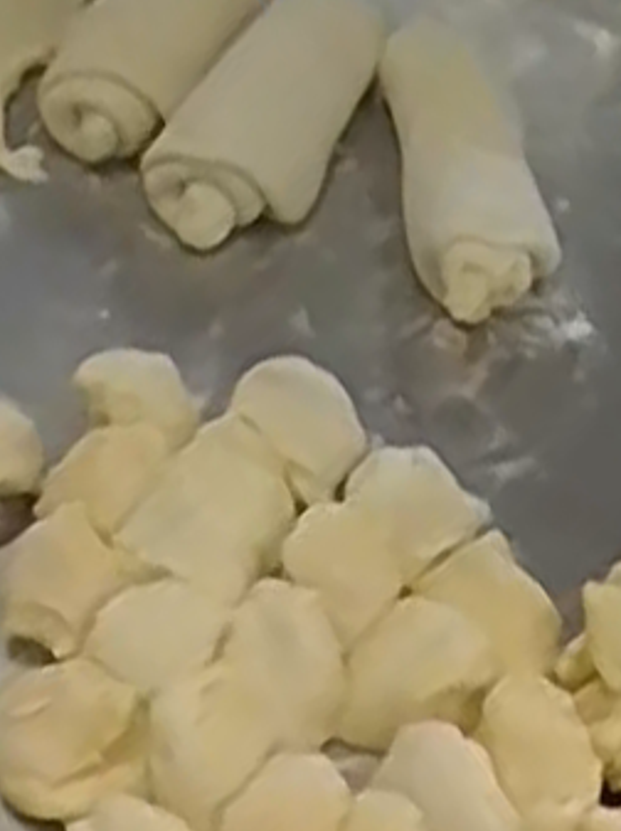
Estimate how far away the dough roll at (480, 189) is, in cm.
69.0
